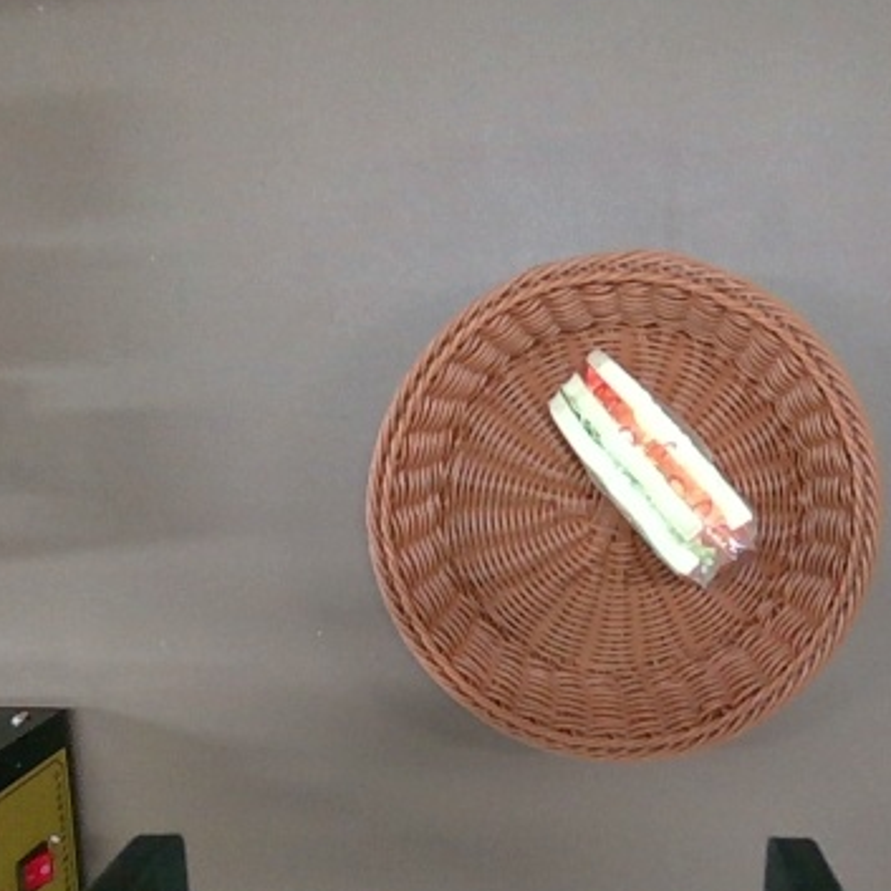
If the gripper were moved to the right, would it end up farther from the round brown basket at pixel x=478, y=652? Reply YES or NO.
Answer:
YES
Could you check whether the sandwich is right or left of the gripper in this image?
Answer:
right
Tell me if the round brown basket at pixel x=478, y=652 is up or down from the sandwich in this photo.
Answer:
down
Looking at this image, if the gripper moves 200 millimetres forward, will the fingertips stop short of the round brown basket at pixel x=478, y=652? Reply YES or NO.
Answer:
YES
